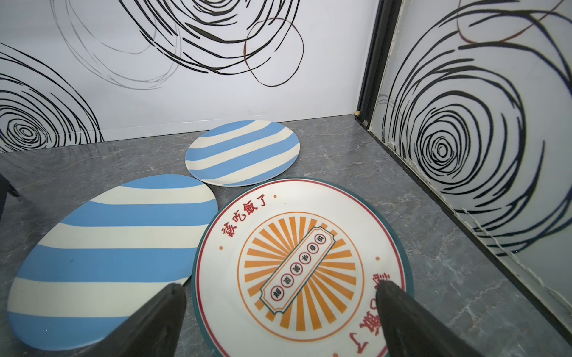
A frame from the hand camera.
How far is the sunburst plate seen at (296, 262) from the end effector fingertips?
11.9 centimetres.
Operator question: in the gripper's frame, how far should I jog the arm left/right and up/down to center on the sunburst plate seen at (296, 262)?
1.6 centimetres to the right / 7.9 centimetres down.
